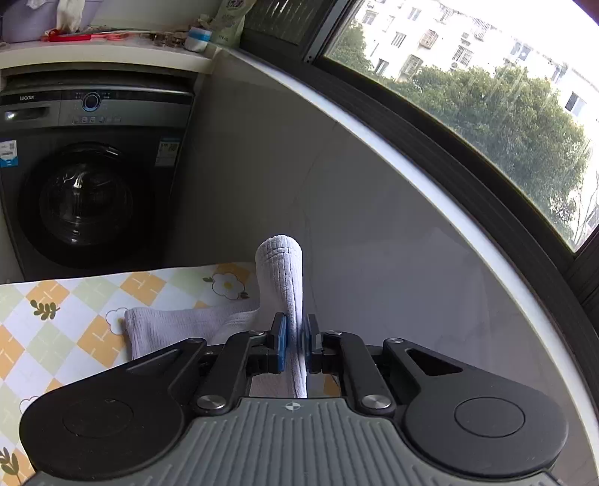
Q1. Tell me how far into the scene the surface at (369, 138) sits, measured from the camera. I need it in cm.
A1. about 32.3 centimeters

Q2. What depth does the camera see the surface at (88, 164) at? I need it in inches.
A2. about 22.0 inches

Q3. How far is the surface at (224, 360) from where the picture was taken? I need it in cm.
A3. about 8.1 centimeters

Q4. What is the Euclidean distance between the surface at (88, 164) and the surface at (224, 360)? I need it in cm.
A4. about 75.2 centimeters

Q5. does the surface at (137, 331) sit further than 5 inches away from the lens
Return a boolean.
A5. true

